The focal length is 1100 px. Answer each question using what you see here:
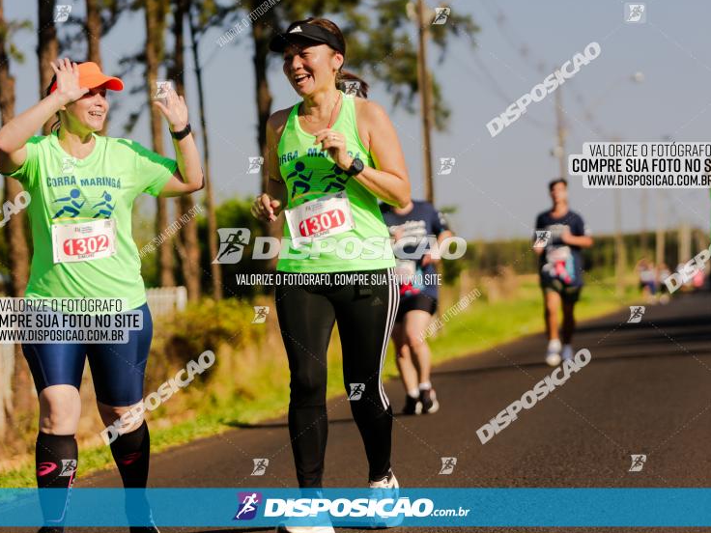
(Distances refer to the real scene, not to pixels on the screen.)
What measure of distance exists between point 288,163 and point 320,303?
624mm

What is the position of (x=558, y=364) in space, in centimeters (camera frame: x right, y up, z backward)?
(241, -116, -1305)

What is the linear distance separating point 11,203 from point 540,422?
4594mm

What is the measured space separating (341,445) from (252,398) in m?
3.81

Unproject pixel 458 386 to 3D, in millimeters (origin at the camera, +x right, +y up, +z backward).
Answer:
(1079, -1261, -11530)

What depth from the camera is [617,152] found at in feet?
27.7

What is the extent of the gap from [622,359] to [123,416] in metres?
10.1

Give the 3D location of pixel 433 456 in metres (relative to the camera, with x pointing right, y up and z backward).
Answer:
(0.49, -1.21, -6.99)

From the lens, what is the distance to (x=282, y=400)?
11077 mm

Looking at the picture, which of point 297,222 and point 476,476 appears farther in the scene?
point 476,476

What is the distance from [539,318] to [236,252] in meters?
19.1

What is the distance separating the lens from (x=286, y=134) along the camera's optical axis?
15.7 ft

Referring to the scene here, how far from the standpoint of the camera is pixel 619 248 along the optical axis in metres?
48.1

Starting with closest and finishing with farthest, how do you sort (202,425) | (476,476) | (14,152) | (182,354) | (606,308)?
(14,152), (476,476), (202,425), (182,354), (606,308)

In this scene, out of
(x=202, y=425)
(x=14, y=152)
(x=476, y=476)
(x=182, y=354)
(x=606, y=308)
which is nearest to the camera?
(x=14, y=152)

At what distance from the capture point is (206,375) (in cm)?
1107

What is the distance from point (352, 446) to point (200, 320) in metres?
3.76

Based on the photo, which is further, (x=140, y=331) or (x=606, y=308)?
(x=606, y=308)

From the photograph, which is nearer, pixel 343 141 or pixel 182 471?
pixel 343 141

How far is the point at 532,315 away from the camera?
30.5 m

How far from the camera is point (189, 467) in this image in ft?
23.1

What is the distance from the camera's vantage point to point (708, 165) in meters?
8.45

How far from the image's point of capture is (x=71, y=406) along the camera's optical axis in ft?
14.9
